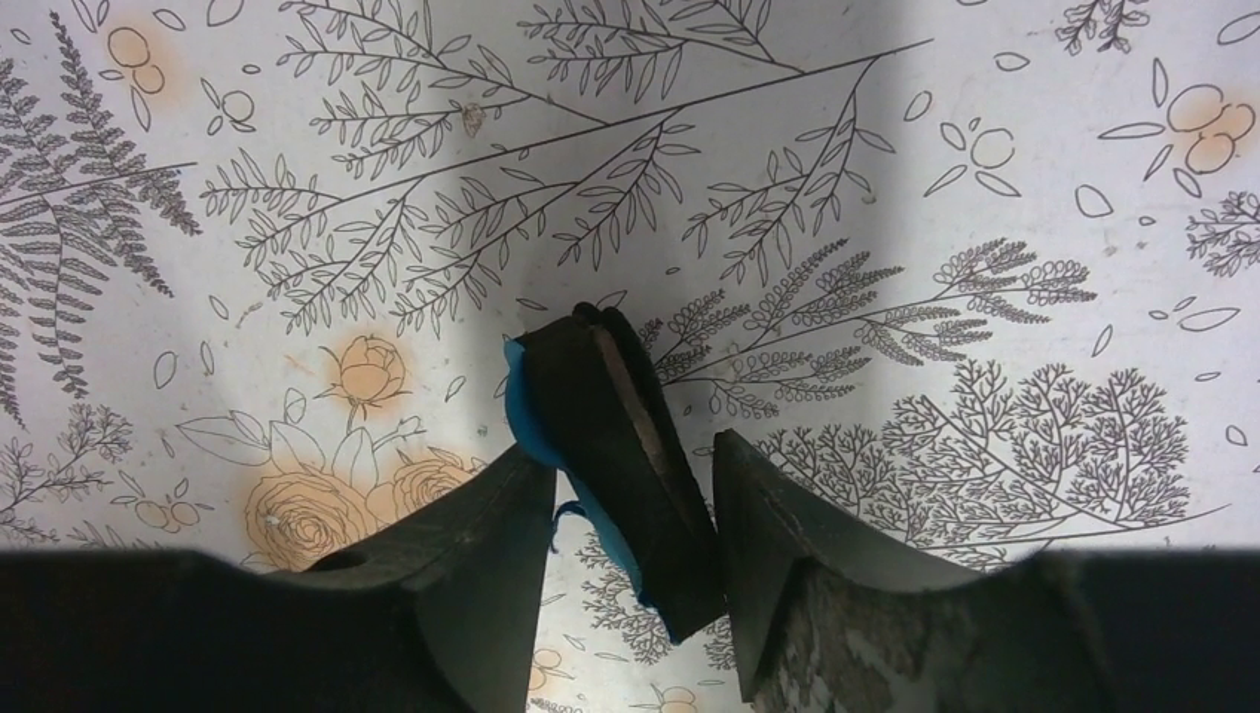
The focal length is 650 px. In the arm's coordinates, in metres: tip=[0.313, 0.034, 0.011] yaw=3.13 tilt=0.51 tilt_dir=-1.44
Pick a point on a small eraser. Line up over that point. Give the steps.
Small eraser: at (609, 416)
Going straight down, the gripper lands at: (632, 439)
Error right in the image: about -0.002 m
Error up in the image: about 0.016 m
Image right, in the arm's axes = (cos(yaw), sin(yaw)) = (cos(3.13), sin(3.13)) = (-1.000, 0.012)
Image up, in the arm's axes = (-sin(yaw), cos(yaw)) = (-0.012, -1.000)
Move = error right * image right + error up * image up = -0.002 * (-1.000, 0.012) + 0.016 * (-0.012, -1.000) = (0.002, -0.016) m
New position = tip + move = (0.313, 0.034) + (0.002, -0.016) = (0.315, 0.018) m
Distance to move = sqrt(0.002^2 + (-0.016)^2) = 0.016 m
Lined up to begin with (within 0.02 m)? 0.016 < 0.02, so yes
